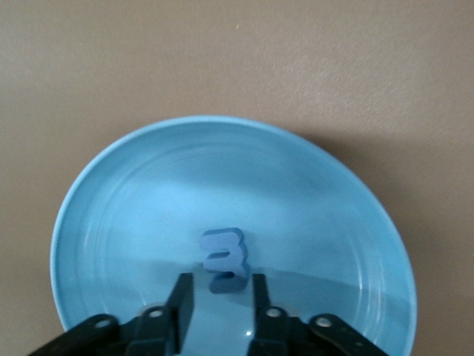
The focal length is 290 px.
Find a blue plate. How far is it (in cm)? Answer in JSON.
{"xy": [149, 193], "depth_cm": 16.0}
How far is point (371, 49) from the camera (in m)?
0.133
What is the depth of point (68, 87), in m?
0.164
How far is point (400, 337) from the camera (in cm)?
14.1
